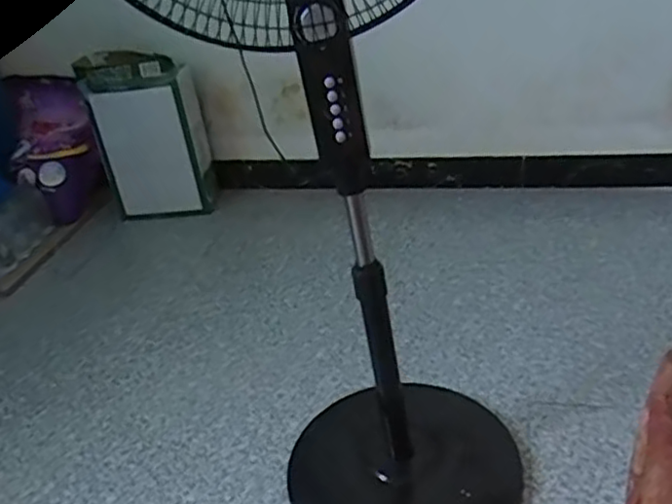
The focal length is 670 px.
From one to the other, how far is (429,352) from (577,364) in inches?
10.49

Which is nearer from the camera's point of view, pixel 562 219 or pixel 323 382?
pixel 323 382

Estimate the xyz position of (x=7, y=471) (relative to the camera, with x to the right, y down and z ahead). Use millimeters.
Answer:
(-561, 375, 1144)

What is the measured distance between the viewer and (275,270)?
157.2 centimetres

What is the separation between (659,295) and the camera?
1.322 meters

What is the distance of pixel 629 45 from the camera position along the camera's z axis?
1483 mm

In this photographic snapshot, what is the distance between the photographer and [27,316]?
61.52 inches

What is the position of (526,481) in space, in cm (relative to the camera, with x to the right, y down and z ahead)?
(29.1, 35.0, 102.4)

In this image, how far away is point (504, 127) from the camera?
165.6cm

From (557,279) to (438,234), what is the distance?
0.998 feet

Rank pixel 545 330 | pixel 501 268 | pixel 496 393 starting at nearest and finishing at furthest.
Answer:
pixel 496 393 < pixel 545 330 < pixel 501 268

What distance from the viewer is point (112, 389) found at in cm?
128.8

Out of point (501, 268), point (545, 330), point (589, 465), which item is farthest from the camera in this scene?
point (501, 268)

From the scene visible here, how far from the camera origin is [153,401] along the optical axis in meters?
1.265

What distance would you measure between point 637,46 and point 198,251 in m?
1.140

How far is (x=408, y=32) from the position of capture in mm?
1537

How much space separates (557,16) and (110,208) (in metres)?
1.261

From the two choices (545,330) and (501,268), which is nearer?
(545,330)

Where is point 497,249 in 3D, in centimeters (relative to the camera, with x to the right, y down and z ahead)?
(36.9, -0.6, 153.6)

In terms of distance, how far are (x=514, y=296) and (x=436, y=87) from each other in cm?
55.7

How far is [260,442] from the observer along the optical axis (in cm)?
113.9

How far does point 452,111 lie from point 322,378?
30.51 inches

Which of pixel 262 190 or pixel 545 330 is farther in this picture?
pixel 262 190
